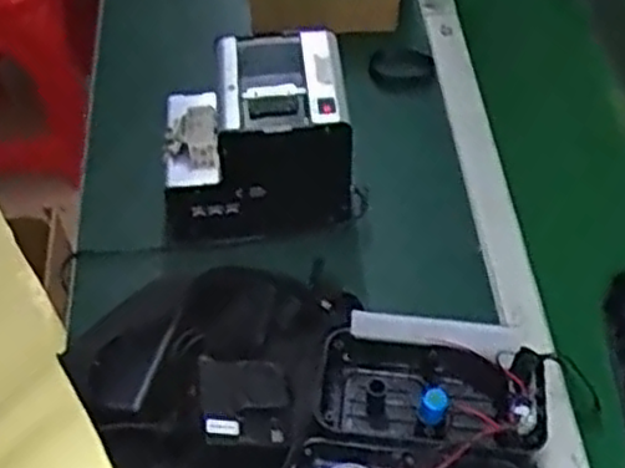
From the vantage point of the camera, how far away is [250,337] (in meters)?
0.73

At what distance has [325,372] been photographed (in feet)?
2.29

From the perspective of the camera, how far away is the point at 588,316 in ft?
2.52

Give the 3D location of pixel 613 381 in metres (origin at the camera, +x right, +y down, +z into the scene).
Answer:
(0.257, 0.126, 0.734)

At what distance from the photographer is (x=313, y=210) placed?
806 mm

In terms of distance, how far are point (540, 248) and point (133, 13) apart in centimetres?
53.7

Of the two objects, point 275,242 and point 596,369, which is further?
point 275,242

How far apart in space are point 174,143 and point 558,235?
37.2cm

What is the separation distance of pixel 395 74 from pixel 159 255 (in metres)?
0.34

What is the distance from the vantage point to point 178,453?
2.161 feet

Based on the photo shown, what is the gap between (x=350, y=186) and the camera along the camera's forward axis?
82.5cm

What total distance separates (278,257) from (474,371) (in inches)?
8.31

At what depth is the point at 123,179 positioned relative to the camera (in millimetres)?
931

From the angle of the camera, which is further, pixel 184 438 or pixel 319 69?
pixel 319 69

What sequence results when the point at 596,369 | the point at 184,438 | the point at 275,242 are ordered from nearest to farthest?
the point at 184,438, the point at 596,369, the point at 275,242

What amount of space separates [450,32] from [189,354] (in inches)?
20.69

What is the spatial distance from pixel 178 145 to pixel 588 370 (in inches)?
16.34

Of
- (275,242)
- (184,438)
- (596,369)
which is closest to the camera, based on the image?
(184,438)

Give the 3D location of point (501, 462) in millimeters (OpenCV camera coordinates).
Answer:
(146, 177, 664)

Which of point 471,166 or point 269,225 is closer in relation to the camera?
point 269,225

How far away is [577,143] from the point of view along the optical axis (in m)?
0.86

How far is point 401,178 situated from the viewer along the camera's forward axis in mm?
867

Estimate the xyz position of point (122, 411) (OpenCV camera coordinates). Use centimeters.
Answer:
(-14.6, 13.7, 66.1)
